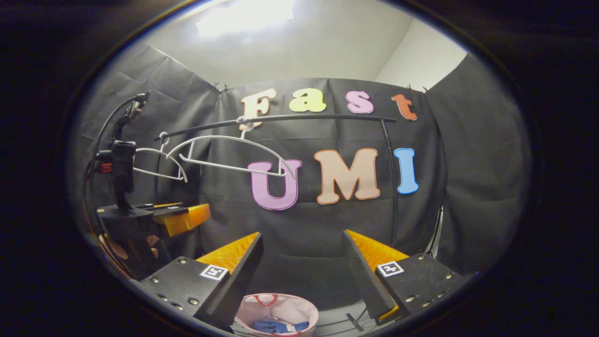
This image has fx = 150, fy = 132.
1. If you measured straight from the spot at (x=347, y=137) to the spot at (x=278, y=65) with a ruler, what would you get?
~176.1 cm
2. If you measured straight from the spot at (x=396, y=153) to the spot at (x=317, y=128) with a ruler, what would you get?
~50.7 cm
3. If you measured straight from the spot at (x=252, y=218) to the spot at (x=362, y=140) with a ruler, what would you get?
~79.6 cm
